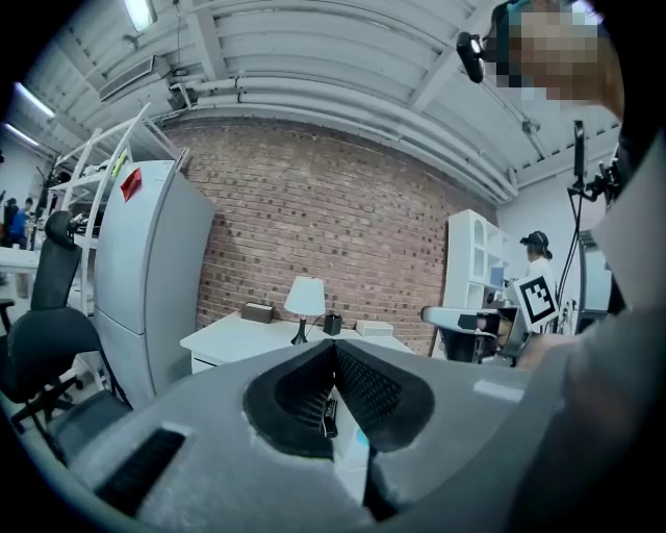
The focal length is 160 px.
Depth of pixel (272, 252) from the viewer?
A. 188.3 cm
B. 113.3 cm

B

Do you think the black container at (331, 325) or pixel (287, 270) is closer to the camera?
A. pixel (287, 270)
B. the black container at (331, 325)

B

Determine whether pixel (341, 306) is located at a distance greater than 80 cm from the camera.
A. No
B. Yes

B

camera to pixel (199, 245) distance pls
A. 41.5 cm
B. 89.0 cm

B

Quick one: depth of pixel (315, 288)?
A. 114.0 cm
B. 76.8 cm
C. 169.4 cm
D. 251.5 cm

B

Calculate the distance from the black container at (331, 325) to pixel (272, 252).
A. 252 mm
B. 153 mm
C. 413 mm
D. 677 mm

D

